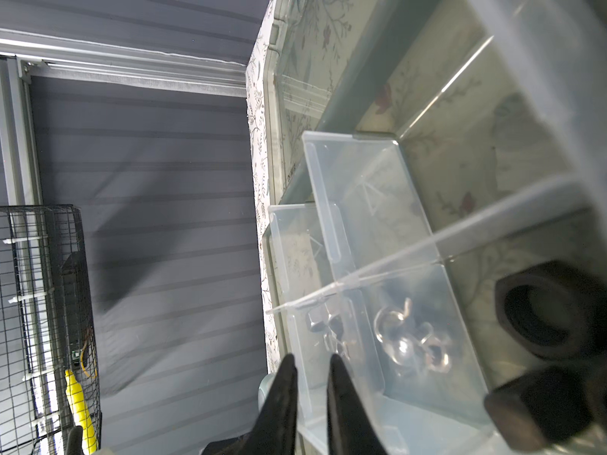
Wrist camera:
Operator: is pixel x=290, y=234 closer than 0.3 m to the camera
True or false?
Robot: True.
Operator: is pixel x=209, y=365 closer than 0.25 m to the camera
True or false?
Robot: False.
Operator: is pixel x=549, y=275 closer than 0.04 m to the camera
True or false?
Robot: False.
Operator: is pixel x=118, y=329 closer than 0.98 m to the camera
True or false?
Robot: True.
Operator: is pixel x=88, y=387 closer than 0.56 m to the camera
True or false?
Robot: True.
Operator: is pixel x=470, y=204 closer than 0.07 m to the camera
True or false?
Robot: False.
